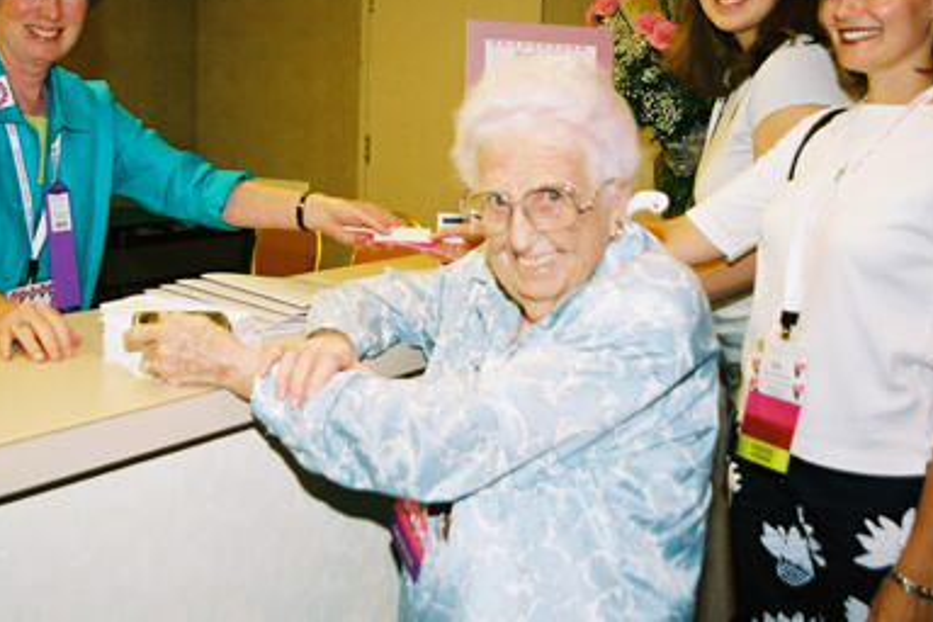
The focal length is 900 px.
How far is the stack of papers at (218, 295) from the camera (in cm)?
145.3
